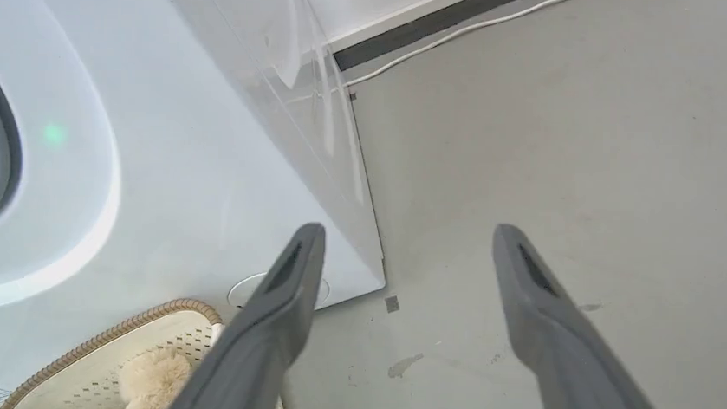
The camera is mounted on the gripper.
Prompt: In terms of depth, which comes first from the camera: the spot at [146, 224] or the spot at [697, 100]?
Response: the spot at [146, 224]

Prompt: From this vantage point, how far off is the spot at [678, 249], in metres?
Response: 0.447m

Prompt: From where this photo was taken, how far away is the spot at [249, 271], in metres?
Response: 0.449m

